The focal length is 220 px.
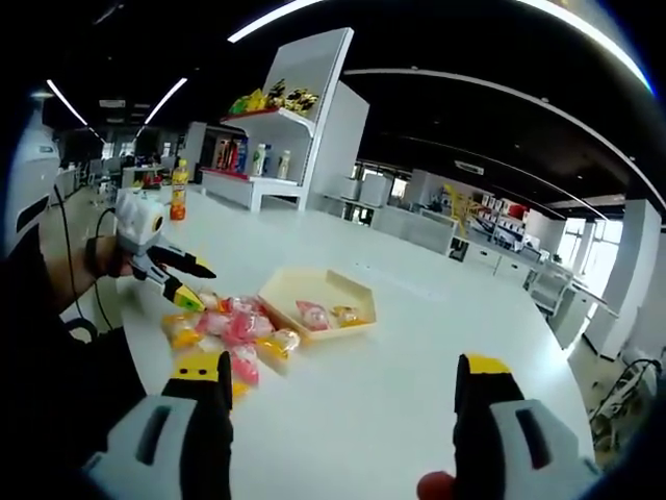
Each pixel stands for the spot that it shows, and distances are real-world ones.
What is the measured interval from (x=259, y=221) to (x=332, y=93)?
90.4 centimetres

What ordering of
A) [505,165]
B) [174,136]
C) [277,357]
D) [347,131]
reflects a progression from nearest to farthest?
1. [277,357]
2. [347,131]
3. [505,165]
4. [174,136]

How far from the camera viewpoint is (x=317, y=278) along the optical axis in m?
0.469

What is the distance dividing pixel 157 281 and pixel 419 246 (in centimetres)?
112.7

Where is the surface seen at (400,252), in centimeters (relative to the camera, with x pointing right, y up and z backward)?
(24.2, -0.8, -89.9)

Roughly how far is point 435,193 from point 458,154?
1.521 m

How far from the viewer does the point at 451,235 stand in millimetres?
1076

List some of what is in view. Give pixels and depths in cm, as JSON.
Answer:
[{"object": "orange drink bottle", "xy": [179, 193], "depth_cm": 59.9}]

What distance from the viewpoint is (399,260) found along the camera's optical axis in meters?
0.784

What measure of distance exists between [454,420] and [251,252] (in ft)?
1.852

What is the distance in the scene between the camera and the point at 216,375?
0.072 metres

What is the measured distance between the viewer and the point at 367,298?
41.5 cm

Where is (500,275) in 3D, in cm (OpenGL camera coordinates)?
(165.7, -26.1, -186.8)

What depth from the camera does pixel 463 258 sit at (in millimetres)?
2113

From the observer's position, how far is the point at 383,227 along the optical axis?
4.132ft

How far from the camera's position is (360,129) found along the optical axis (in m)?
3.356

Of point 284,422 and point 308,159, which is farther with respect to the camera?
point 308,159

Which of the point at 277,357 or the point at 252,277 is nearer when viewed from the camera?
the point at 277,357
